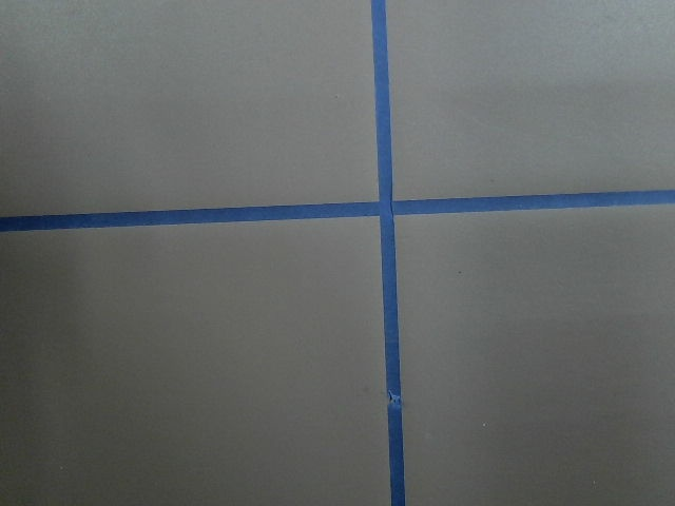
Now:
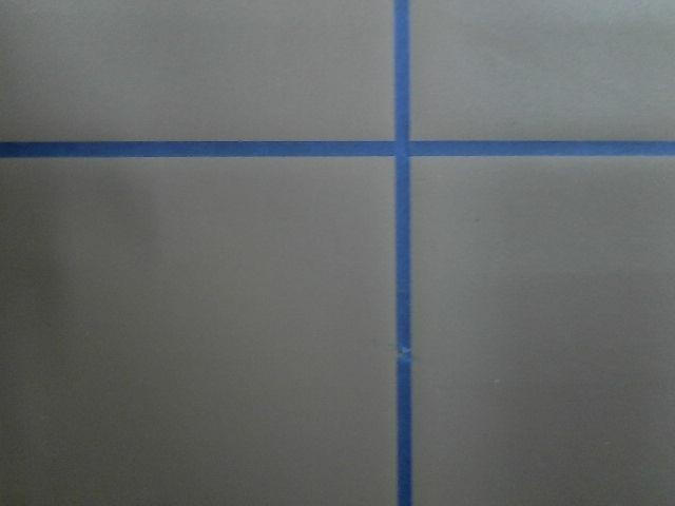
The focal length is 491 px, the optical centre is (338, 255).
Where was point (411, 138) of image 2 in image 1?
[395, 199]
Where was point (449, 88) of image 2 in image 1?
[428, 151]
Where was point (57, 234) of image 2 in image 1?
[73, 297]
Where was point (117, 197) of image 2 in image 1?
[126, 262]
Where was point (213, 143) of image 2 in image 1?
[212, 210]
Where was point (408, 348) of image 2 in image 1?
[398, 395]
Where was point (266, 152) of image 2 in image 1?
[260, 216]
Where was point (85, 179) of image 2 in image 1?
[98, 247]
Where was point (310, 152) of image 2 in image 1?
[301, 215]
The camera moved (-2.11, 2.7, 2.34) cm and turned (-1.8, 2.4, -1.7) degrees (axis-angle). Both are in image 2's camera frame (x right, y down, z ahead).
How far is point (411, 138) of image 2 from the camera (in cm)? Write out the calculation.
Same point in image 1: (395, 199)
Lens distortion: small
With the camera's turn undone = (395, 199) rotated by (1.8, -2.4, 1.7) degrees = (376, 185)
Shift in y = 185 - 138 = 47 px
Pixels from centre = 185 - 255 = -70 px
Depth = (focal length · move down - pixels from centre · move ahead) / shift = (491 · 2.7 - (-70) · 2.34) / 47 = (1325.7 - (-163.8)) / 47 = 1489.5 / 47 = 31.7 cm
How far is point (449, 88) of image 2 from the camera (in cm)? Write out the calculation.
Same point in image 1: (428, 151)
Lens distortion: small
With the camera's turn undone = (428, 151) rotated by (1.8, -2.4, 1.7) degrees = (411, 138)
Shift in y = 138 - 88 = 50 px
Pixels from centre = 138 - 255 = -117 px
Depth = (focal length · move down - pixels from centre · move ahead) / shift = (491 · 2.7 - (-117) · 2.34) / 50 = (1325.7 - (-273.78)) / 50 = 1599.48 / 50 = 32.0 cm
